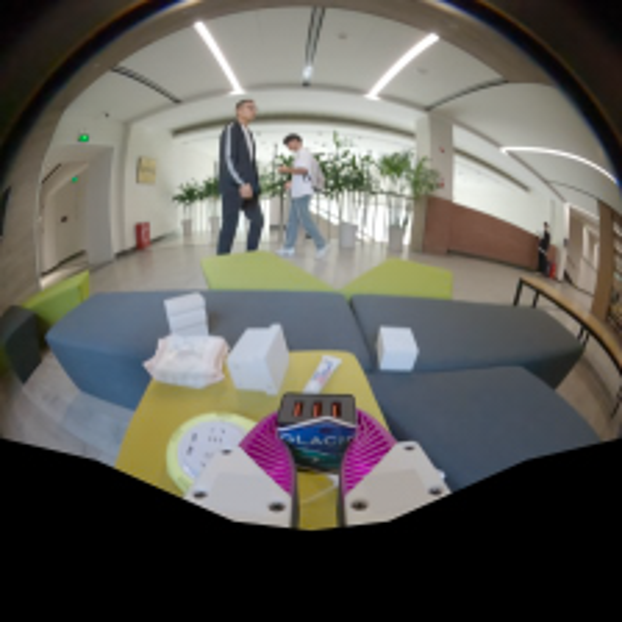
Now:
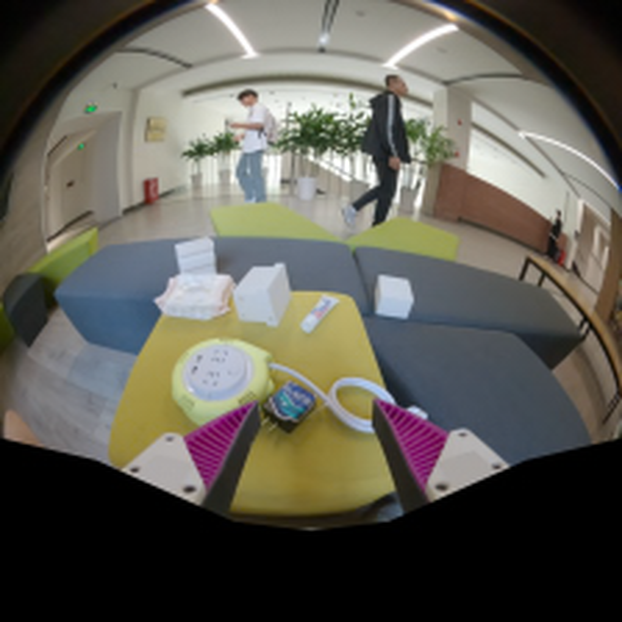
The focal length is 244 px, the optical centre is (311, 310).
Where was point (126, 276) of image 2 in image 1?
[116, 329]
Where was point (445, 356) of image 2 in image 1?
[455, 405]
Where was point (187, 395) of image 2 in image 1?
[184, 477]
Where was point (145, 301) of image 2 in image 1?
[136, 359]
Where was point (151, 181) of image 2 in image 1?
[142, 225]
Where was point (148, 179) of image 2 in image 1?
[140, 222]
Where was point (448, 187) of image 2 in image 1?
[435, 220]
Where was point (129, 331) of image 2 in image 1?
[121, 386]
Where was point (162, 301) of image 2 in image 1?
[151, 365]
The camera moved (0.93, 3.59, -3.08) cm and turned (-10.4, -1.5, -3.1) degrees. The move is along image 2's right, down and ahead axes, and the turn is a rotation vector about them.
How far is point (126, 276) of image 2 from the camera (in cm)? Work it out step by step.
In image 1: (116, 329)
Lens distortion: too large to triangulate
Estimated depth ≈ 65.8 cm
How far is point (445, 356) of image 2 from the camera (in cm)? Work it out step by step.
In image 1: (455, 405)
Lens distortion: too large to triangulate
Estimated depth ≈ 46.2 cm
